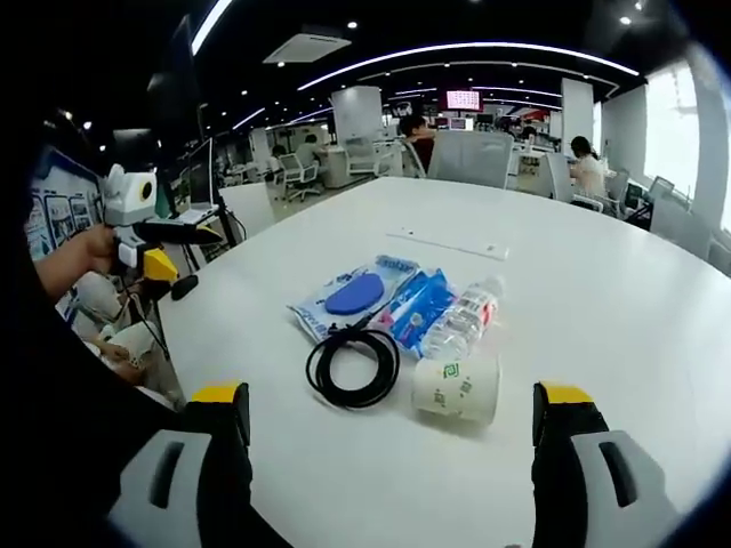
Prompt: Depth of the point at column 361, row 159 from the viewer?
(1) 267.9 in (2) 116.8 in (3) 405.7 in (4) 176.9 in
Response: 2

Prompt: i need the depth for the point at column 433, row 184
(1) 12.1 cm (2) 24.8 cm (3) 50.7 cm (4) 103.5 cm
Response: 4

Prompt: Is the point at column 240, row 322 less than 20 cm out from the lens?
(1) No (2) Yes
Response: 1

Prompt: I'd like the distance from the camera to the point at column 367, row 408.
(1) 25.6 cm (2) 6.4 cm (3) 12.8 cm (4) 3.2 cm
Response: 1

